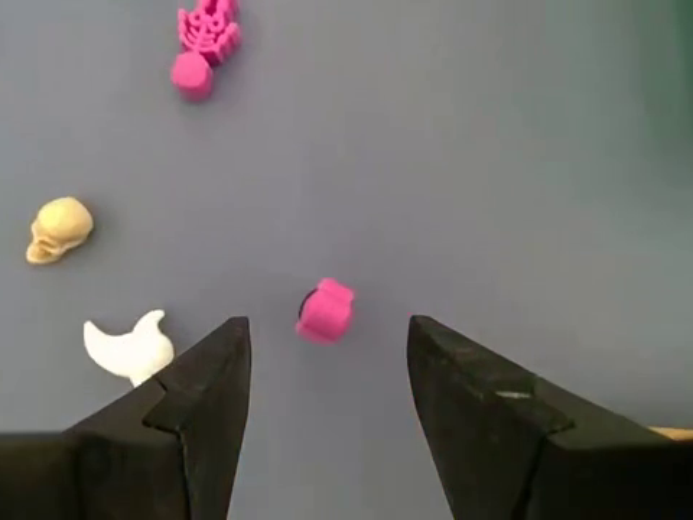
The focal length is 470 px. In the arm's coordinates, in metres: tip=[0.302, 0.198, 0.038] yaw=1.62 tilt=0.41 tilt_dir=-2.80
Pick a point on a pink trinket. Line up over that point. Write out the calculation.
Pink trinket: at (325, 312)
Where the gripper would land: (334, 334)
Offset right in the image ≈ -0.002 m
Offset up in the image ≈ 0.006 m
Image right, in the arm's axes = (cos(yaw), sin(yaw)) = (cos(1.62), sin(1.62)) = (-0.049, 0.999)
Image up, in the arm's axes = (-sin(yaw), cos(yaw)) = (-0.999, -0.049)
Move = offset right × image right + offset up × image up = -0.002 × (-0.049, 0.999) + 0.006 × (-0.999, -0.049) = (-0.006, -0.002) m
Target = tip + move = (0.302, 0.198) + (-0.006, -0.002) = (0.296, 0.196) m
Length of the move = √((-0.006)² + (-0.002)²) = 0.006 m
Lined up to begin with (within 0.02 m)? 0.006 < 0.02, so yes
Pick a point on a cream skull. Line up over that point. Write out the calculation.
Cream skull: at (58, 230)
Where the gripper would land: (334, 334)
Offset right in the image ≈ -0.085 m
Offset up in the image ≈ 0.028 m
Image right, in the arm's axes = (cos(yaw), sin(yaw)) = (cos(1.62), sin(1.62)) = (-0.049, 0.999)
Image up, in the arm's axes = (-sin(yaw), cos(yaw)) = (-0.999, -0.049)
Move = offset right × image right + offset up × image up = -0.085 × (-0.049, 0.999) + 0.028 × (-0.999, -0.049) = (-0.024, -0.086) m
Target = tip + move = (0.302, 0.198) + (-0.024, -0.086) = (0.278, 0.112) m
Length of the move = √((-0.024)² + (-0.086)²) = 0.089 m
Lined up to begin with (within 0.02 m)? 0.089 ≥ 0.02, so no
